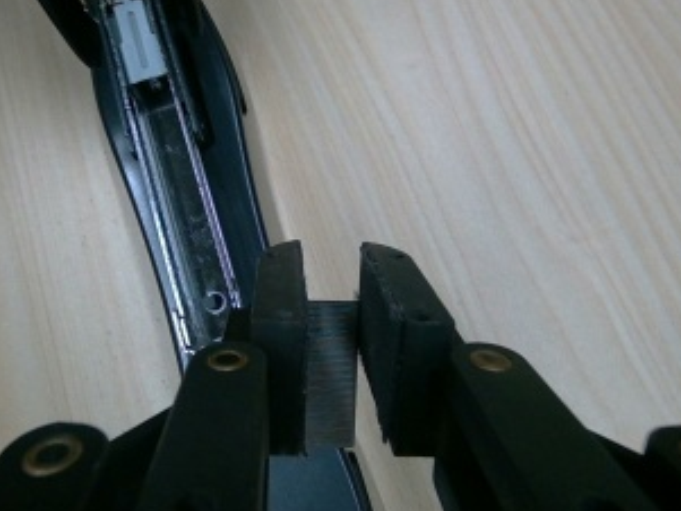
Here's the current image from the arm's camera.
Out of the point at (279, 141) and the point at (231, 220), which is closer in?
the point at (231, 220)

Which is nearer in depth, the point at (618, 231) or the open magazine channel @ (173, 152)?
the open magazine channel @ (173, 152)

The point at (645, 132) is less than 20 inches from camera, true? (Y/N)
Y

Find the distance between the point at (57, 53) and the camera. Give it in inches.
7.5 inches

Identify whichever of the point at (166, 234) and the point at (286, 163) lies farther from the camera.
the point at (286, 163)

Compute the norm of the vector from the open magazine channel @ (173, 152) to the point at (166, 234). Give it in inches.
1.0 inches

